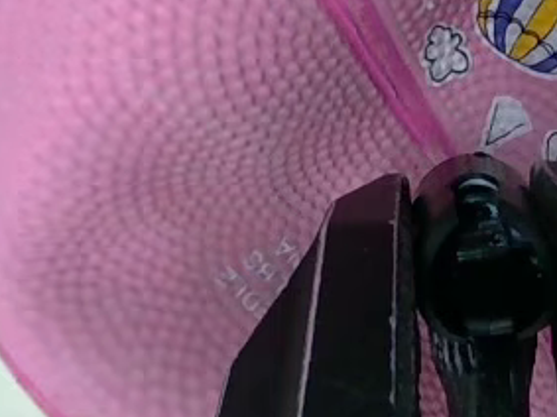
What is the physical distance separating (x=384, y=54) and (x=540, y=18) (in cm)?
2.2

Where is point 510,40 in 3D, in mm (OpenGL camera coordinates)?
(32, 23, -103)

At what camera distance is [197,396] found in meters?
0.108

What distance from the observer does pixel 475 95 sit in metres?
0.107

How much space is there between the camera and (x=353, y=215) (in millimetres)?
85

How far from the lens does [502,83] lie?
0.106 meters

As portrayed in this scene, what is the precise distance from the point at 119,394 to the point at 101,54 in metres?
0.046

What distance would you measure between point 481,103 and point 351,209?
0.033 m

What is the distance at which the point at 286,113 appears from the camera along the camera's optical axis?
0.100 meters

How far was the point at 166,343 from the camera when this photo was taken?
0.351ft

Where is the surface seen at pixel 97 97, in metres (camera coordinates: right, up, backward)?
(-0.021, 0.013, -0.094)

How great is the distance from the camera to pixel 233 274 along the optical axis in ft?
0.349

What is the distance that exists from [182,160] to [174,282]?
0.056 feet

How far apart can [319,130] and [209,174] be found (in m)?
0.016

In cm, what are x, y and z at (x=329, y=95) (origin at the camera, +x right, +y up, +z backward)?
(0.7, 1.5, -10.2)

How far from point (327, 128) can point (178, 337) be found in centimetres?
3.4

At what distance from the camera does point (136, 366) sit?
4.25 inches

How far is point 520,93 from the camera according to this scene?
0.105 metres
